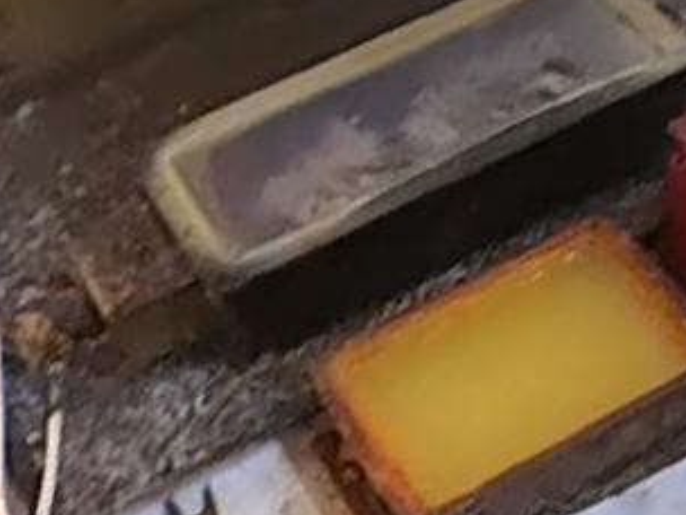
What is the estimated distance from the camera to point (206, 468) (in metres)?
0.75

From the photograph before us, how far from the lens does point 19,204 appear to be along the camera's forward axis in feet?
3.08

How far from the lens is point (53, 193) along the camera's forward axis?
949 millimetres

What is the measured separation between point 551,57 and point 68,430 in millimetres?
385

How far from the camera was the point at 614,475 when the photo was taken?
27.26 inches

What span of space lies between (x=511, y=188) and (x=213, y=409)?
229 millimetres

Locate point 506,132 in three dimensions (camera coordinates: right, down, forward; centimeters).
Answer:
(10.2, -7.8, 79.0)

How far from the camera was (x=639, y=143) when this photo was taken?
81.4 cm

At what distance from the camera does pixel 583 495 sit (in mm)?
690

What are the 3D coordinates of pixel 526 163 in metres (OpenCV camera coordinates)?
(0.114, -0.058, 0.782)

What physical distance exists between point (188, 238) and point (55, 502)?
6.93 inches

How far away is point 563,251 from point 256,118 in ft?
0.75

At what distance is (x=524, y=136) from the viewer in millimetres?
791

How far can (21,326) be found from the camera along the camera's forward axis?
0.81m

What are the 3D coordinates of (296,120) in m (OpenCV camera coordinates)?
(-0.027, -0.084, 0.811)

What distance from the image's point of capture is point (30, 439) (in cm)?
79.5
